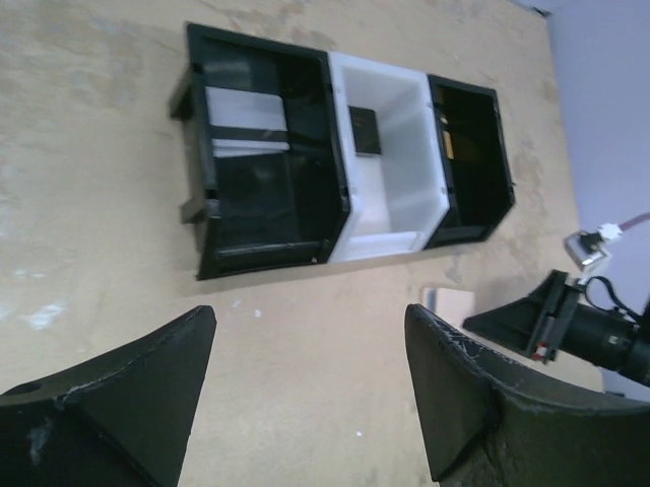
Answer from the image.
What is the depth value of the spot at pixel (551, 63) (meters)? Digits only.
0.730
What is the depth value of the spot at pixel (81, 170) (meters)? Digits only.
0.293
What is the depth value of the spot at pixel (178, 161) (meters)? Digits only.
0.333
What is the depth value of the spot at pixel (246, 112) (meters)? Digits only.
0.362
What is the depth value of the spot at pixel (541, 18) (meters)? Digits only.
0.730
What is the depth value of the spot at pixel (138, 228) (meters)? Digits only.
0.309
